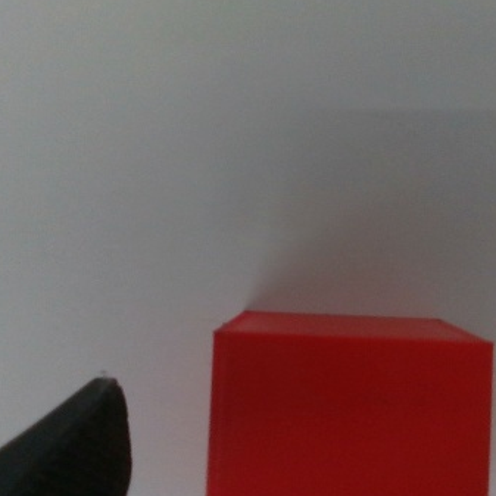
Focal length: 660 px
With depth held fixed, what translation aligns the gripper with the red cube?
Answer: Right 0.4 centimeters; up 0.3 centimeters.
